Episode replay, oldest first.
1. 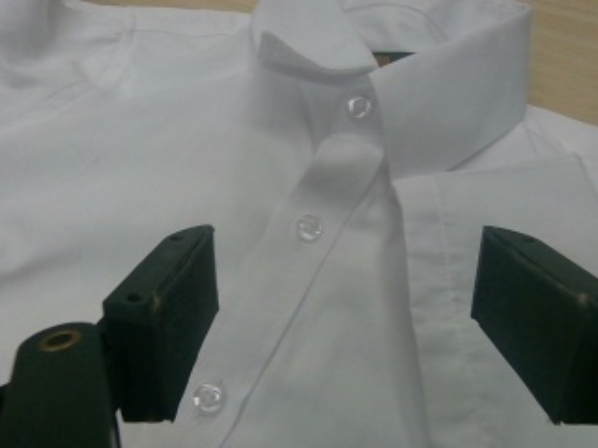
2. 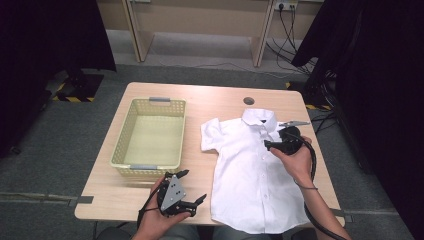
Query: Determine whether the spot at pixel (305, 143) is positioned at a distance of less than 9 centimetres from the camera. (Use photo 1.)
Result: nope
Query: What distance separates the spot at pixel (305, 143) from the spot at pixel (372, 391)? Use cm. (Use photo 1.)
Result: Best guess: 11.1 centimetres.
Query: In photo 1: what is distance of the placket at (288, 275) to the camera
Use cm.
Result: Roughly 16.3 centimetres.
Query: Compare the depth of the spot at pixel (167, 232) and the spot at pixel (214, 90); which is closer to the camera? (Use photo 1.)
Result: I'd say the spot at pixel (167, 232).
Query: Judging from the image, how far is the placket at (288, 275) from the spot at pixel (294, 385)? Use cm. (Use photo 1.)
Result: Somewhere around 4.1 centimetres.
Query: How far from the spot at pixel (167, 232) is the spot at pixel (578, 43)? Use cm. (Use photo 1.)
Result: Close to 23.8 centimetres.
